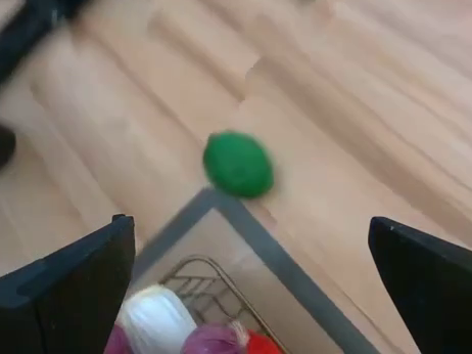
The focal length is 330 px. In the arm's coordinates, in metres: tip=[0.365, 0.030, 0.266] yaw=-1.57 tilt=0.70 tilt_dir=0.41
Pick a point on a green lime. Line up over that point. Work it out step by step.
Green lime: pixel (236, 160)
Going straight down, the gripper lands at: (316, 253)
Gap right in the image ~ -0.073 m
Gap up in the image ~ 0.096 m
Image right, in the arm's axes = (cos(yaw), sin(yaw)) = (cos(-1.57), sin(-1.57)) = (0.001, -1.000)
Image up, in the arm's axes = (-sin(yaw), cos(yaw)) = (1.000, 0.001)
Move = gap right * image right + gap up * image up = -0.073 * (0.001, -1.000) + 0.096 * (1.000, 0.001) = (0.096, 0.073) m
New position = tip + move = (0.365, 0.030) + (0.096, 0.073) = (0.461, 0.103) m
Length of the move = sqrt(0.096**2 + 0.073**2) = 0.121 m
Lined up already (within 0.02 m)? 0.121 >= 0.02, so no
